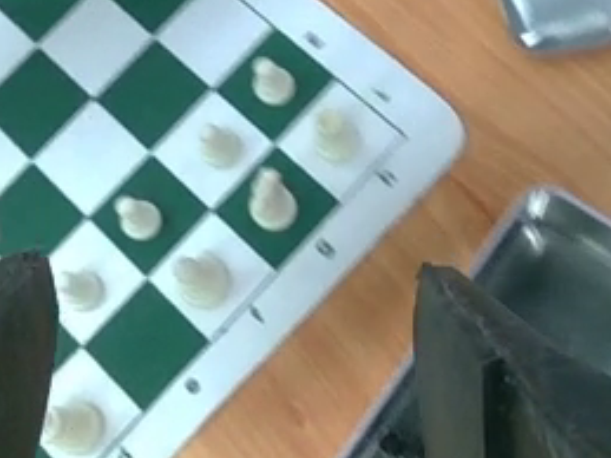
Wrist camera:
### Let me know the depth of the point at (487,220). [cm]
39.3 centimeters.

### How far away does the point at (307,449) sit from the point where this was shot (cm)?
38.1 centimeters.

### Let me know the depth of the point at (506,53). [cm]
40.8 centimeters.

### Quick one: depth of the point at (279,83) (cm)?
40.8 centimeters.

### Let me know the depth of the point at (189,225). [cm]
40.8 centimeters.

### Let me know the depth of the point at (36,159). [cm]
42.4 centimeters.

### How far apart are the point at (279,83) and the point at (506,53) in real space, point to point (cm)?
9.2 centimeters.

